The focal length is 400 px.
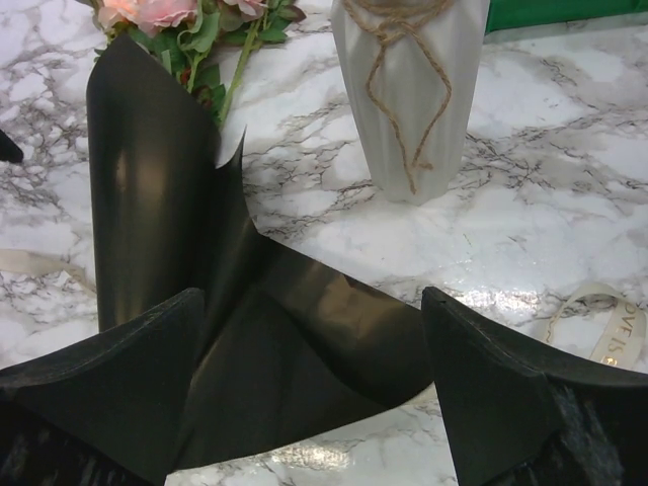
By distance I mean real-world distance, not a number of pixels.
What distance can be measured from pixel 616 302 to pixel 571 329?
0.134 feet

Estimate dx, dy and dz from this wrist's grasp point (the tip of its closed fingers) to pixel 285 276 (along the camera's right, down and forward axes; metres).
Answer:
(-0.031, 0.009, 0.208)

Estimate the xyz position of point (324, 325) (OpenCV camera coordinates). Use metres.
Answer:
(-0.002, 0.069, 0.342)

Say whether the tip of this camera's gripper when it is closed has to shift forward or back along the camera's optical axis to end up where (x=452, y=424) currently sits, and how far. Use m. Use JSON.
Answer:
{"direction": "back", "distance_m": 0.034}

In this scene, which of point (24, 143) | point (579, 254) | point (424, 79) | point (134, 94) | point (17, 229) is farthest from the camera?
point (24, 143)

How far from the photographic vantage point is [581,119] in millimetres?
353

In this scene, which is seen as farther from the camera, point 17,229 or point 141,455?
point 17,229

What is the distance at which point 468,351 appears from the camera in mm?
99

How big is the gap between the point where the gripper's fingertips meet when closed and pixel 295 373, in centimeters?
20.5

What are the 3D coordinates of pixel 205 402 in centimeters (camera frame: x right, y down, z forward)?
(-10.7, 13.9, 34.9)

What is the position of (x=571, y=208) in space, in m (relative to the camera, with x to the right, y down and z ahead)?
(0.209, -0.032, 0.337)

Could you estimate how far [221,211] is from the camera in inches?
15.22

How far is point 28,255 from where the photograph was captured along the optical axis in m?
0.450

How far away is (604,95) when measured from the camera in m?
0.354

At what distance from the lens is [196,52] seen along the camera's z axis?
0.406 meters

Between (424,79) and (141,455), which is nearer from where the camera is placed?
(141,455)

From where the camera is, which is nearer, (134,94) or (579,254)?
(579,254)

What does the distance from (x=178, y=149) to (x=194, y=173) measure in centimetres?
2.6

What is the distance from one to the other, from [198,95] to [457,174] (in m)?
0.285

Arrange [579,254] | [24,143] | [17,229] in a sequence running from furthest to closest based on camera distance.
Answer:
[24,143] → [17,229] → [579,254]

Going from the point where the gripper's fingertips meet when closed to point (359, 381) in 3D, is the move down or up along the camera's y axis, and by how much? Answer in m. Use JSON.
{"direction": "down", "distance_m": 0.093}

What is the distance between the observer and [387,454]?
1.054 feet

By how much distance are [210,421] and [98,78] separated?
1.083ft

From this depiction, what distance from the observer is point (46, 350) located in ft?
1.361

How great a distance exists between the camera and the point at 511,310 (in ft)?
1.074

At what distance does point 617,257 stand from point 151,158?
1.337ft

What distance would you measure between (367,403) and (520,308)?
14.9 centimetres
